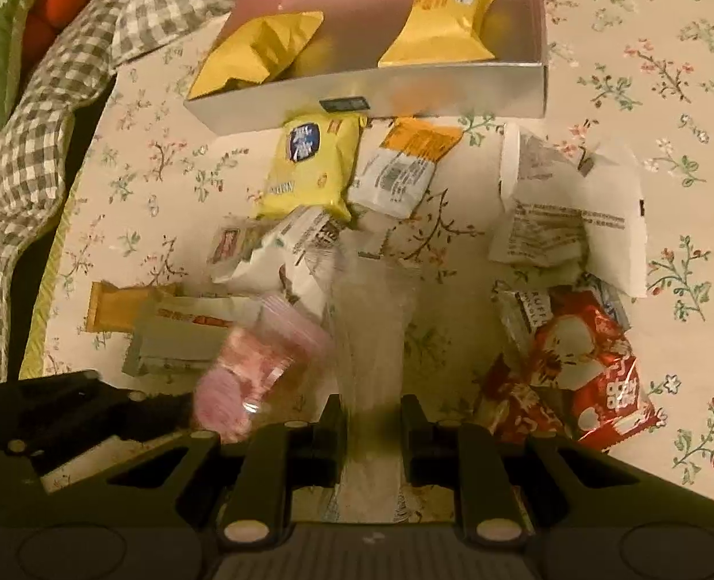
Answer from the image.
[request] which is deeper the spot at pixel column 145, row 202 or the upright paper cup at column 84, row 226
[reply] The camera can't see the upright paper cup from here.
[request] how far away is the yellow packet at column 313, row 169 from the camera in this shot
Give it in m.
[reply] From the lens, the yellow packet at column 313, row 169 is about 0.243 m away.
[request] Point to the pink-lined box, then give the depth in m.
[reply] column 376, row 89, 0.236 m
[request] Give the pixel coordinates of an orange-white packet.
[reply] column 405, row 164
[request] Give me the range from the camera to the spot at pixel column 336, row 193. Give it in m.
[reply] In this image, the depth of the spot at pixel column 336, row 193 is roughly 0.238 m.
